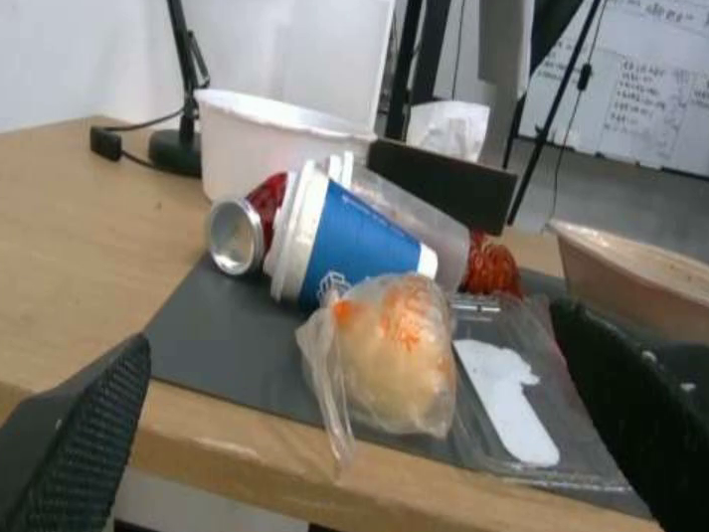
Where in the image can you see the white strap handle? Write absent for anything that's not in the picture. absent
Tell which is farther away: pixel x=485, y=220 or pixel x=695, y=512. pixel x=485, y=220
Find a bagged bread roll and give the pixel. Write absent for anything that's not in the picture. x=391, y=363
